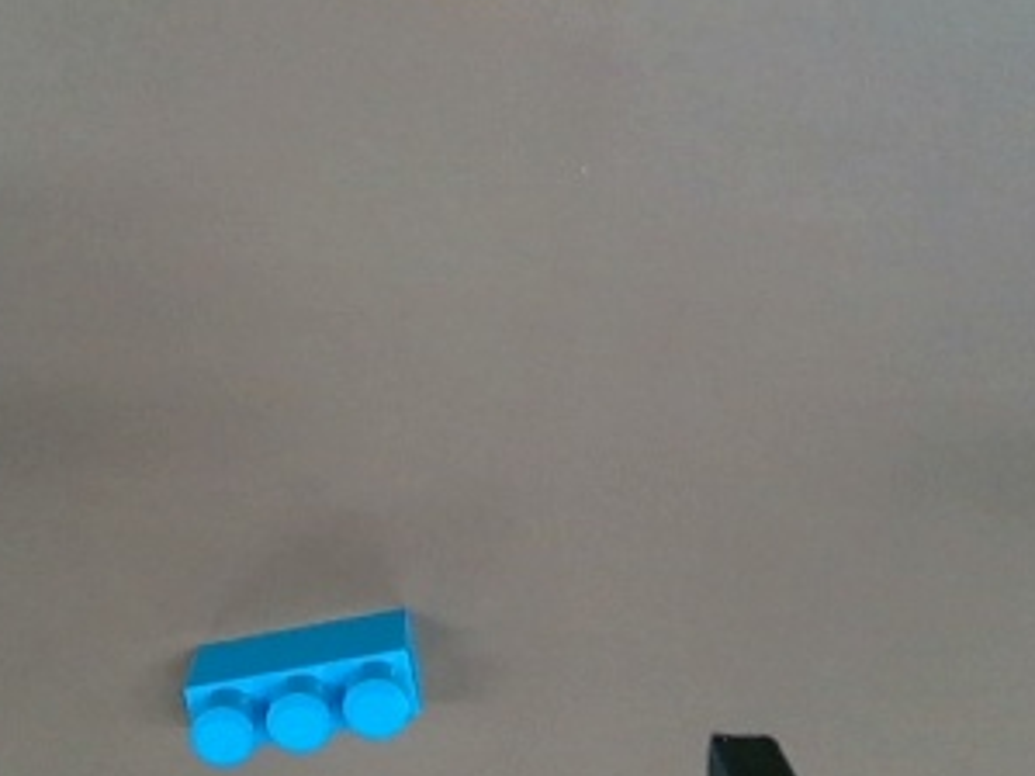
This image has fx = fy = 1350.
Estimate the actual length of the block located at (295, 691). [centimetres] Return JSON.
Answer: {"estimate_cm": 9.9}
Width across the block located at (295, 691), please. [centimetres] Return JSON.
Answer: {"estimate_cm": 5.4}
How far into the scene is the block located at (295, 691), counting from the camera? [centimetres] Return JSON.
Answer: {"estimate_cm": 54.8}
